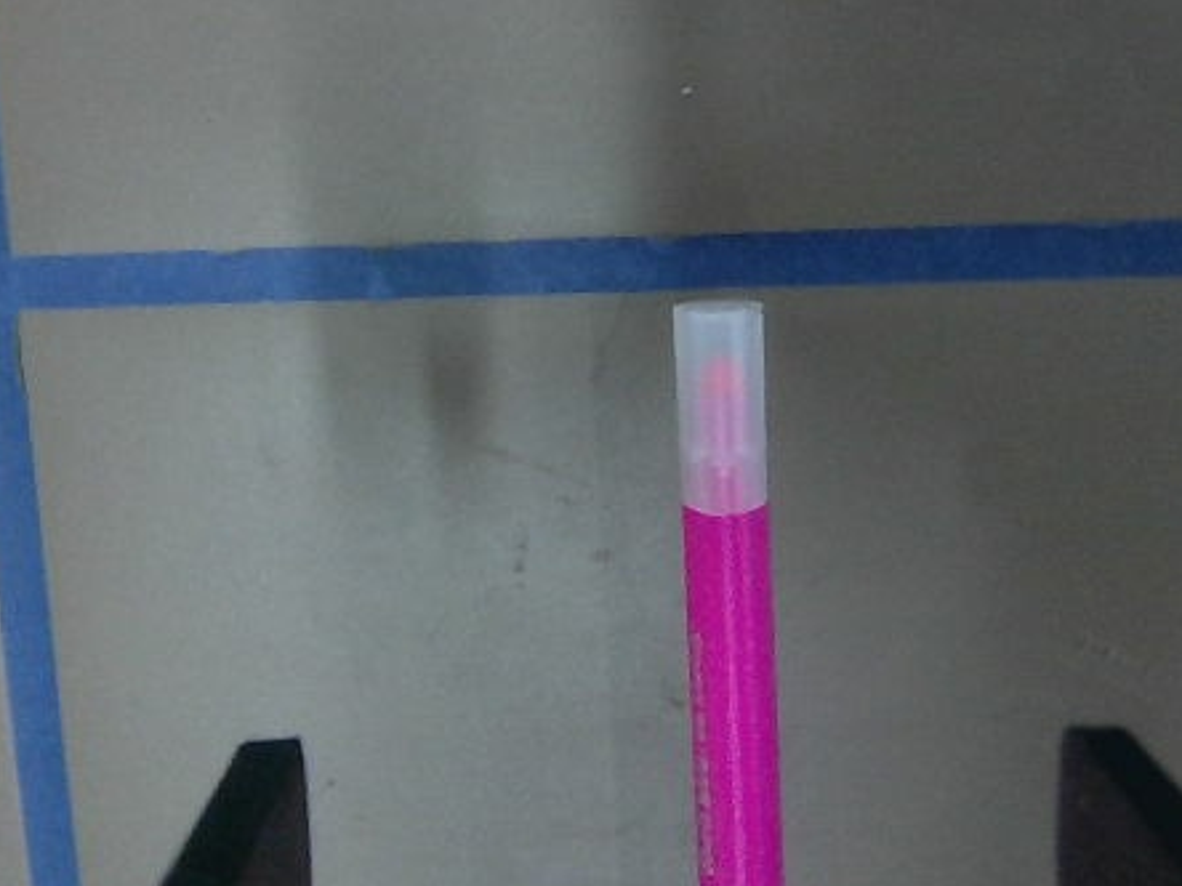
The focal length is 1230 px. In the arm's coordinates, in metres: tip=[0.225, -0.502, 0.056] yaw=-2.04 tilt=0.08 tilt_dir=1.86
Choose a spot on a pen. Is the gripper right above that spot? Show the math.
Pen: at (717, 333)
Spot straight below the gripper: (668, 585)
Error right in the picture ≈ 0.007 m
Error up in the picture ≈ 0.047 m
Picture right, in the arm's axes = (cos(yaw), sin(yaw)) = (cos(-2.04), sin(-2.04)) = (-0.452, -0.892)
Picture up, in the arm's axes = (-sin(yaw), cos(yaw)) = (0.892, -0.452)
Move = error right × picture right + error up × picture up = 0.007 × (-0.452, -0.892) + 0.047 × (0.892, -0.452) = (0.039, -0.027) m
Target = tip + move = (0.225, -0.502) + (0.039, -0.027) = (0.264, -0.529) m
Distance to move = √(0.039² + (-0.027)²) = 0.047 m
Lined up (within 0.02 m)? 0.047 ≥ 0.02, so no
